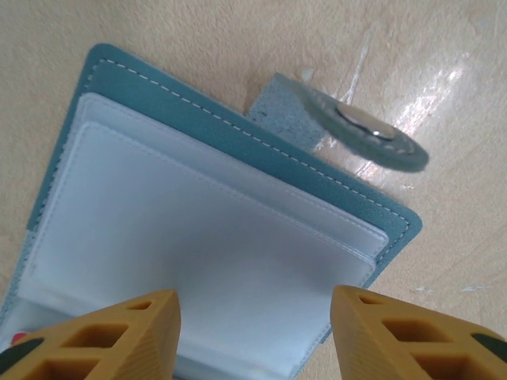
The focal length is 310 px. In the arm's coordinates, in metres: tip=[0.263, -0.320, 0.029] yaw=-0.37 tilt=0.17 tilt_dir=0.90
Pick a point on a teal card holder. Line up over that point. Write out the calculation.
Teal card holder: pixel (238, 150)
Where the gripper would land: (251, 285)
Offset right in the picture ≈ -0.005 m
Offset up in the picture ≈ 0.045 m
Picture right, in the arm's axes = (cos(yaw), sin(yaw)) = (cos(-0.37), sin(-0.37)) = (0.932, -0.362)
Picture up, in the arm's axes = (-sin(yaw), cos(yaw)) = (0.362, 0.932)
Move = offset right × picture right + offset up × picture up = -0.005 × (0.932, -0.362) + 0.045 × (0.362, 0.932) = (0.012, 0.044) m
New position = tip + move = (0.263, -0.320) + (0.012, 0.044) = (0.275, -0.276) m
Distance to move = √(0.012² + 0.044²) = 0.046 m
Lined up already (within 0.02 m)? 0.046 ≥ 0.02, so no
